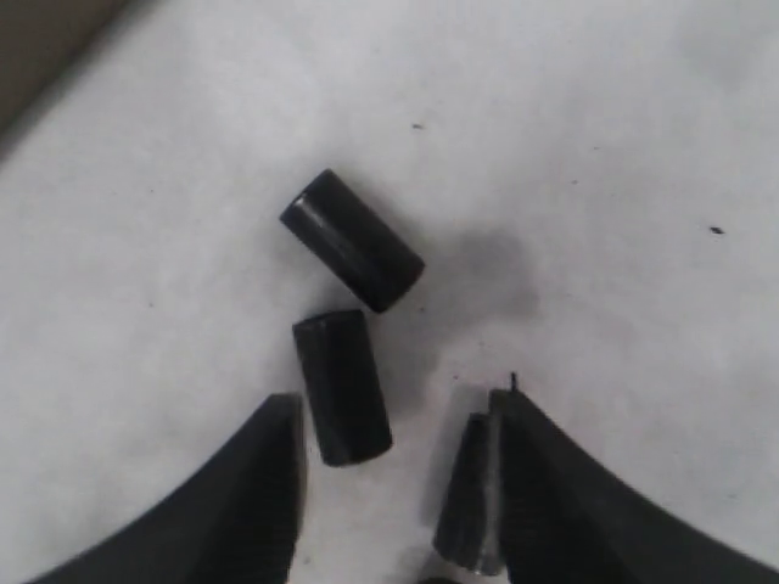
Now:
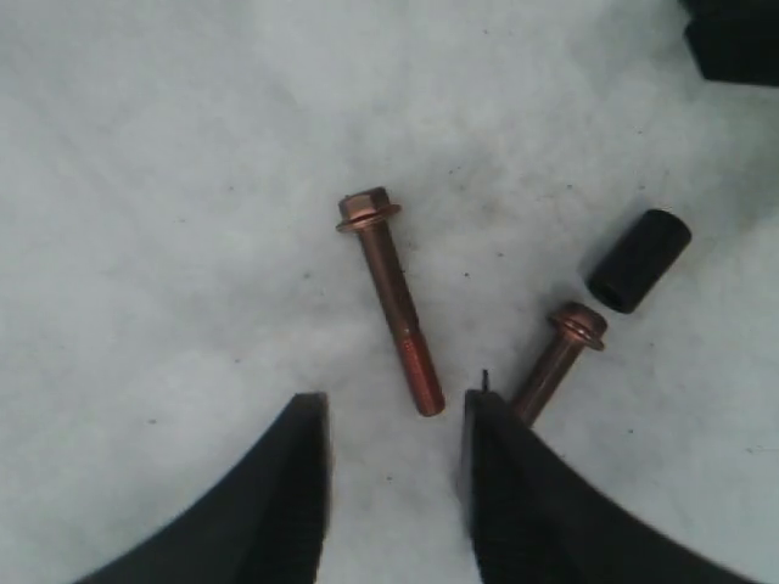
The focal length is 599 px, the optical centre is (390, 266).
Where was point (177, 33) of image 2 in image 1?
out of view
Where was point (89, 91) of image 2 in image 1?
out of view
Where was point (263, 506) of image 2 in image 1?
on the gripper
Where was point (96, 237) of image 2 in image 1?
out of view
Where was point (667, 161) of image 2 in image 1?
[474, 329]
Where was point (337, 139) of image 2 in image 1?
[48, 523]
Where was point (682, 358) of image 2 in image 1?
hidden
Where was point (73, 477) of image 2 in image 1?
out of view
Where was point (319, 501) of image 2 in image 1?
on the gripper
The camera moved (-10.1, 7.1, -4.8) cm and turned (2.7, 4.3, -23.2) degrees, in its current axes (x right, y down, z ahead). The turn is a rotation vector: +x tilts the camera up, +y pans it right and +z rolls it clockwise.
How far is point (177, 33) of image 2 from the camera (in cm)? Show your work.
Same point in image 1: out of view, so can't triangulate
Estimated depth ≈ 17.9 cm
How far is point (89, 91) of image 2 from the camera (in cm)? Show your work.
Same point in image 1: out of view, so can't triangulate
Estimated depth ≈ 17.4 cm
